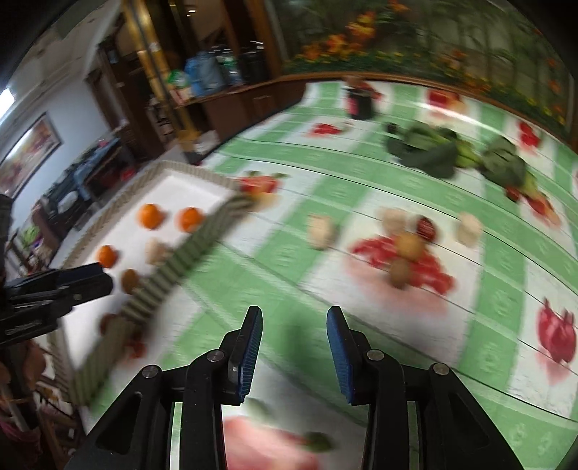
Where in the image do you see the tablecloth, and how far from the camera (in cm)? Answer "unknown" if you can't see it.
(325, 174), 26 centimetres

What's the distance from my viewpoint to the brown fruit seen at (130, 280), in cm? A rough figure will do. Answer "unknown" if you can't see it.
Roughly 19 centimetres from the viewpoint.

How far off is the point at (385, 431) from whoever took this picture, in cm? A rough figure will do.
Around 4 centimetres.

